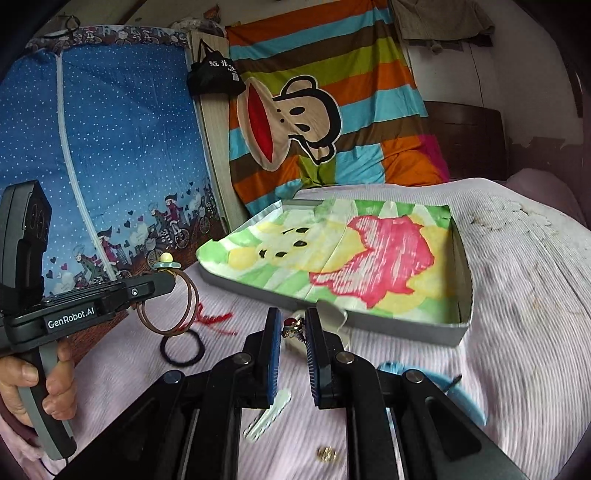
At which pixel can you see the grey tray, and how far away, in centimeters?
(462, 325), 14.8 centimeters

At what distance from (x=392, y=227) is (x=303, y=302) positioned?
0.721 feet

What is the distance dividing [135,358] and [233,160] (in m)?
1.353

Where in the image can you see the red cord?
[212, 318]

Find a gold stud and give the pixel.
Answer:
(327, 453)

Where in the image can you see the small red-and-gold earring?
(294,326)

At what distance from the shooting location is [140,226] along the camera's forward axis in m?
0.756

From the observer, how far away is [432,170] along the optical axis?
0.964 metres

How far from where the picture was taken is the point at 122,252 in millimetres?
684

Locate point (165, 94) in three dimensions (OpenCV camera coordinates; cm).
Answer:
(-60.6, -78.1, 75.3)

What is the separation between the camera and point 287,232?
0.410 meters

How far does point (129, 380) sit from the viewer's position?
173mm

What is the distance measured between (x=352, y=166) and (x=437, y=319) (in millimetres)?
1100

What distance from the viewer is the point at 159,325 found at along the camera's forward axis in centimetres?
24.0

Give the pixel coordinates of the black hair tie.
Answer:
(182,349)

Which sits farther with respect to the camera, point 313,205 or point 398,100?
point 398,100

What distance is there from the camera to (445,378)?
128 mm

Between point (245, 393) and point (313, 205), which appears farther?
point (313, 205)

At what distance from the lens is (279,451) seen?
0.128 m

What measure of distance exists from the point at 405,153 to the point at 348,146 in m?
0.341

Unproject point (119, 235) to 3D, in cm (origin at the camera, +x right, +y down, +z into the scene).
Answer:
(-64.4, -8.2, 67.1)

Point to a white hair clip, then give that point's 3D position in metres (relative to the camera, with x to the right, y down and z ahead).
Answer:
[268,415], at (-0.019, 0.130, 0.152)

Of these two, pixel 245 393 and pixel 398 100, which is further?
pixel 398 100
